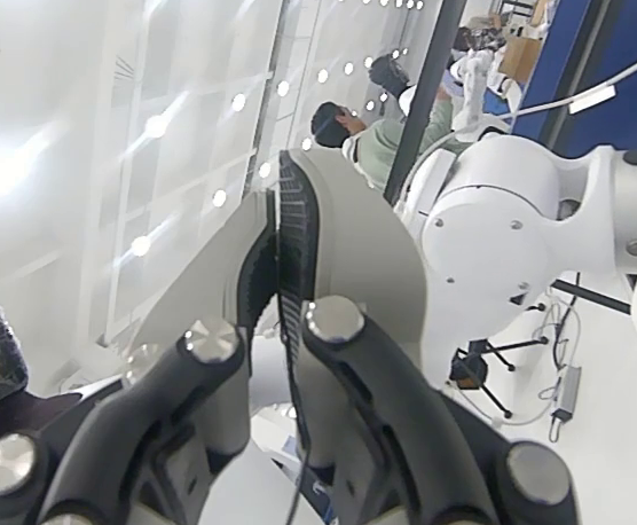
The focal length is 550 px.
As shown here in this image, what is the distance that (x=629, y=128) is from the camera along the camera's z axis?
170.5 cm

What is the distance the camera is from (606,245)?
12.90 inches

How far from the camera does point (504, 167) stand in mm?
354

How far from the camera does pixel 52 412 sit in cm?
60.2
